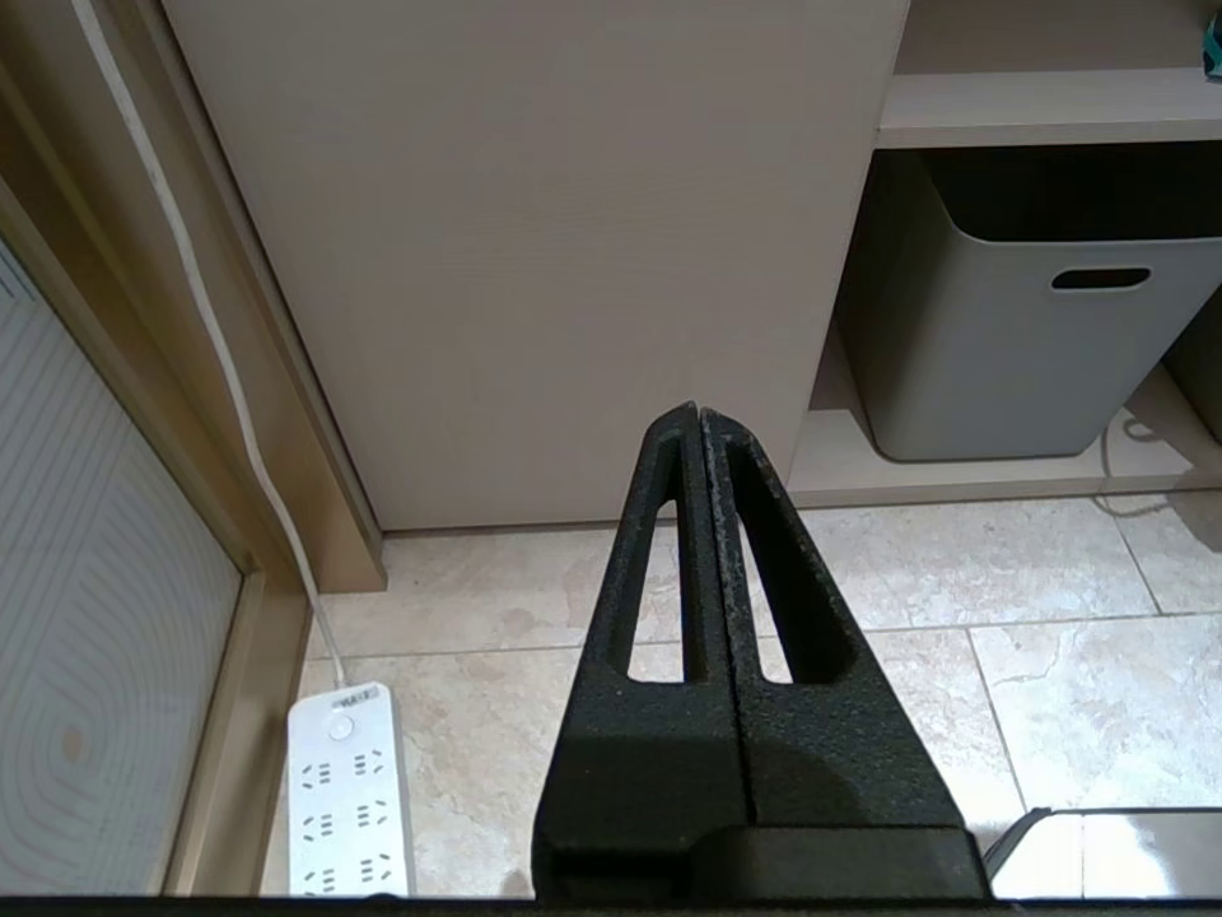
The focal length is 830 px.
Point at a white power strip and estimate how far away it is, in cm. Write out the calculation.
Position in the image: (345, 791)
Endpoints: (288, 791), (402, 789)
Apparent size = √((402 - 288)² + (791 - 789)²) = 114 px
True size ≈ 9.5 cm
Distance from the camera = focal length × true size / apparent size = 830 × 9.5 / 114 = 69.2 cm
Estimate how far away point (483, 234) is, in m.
0.55
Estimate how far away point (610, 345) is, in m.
0.65
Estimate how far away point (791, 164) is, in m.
0.53
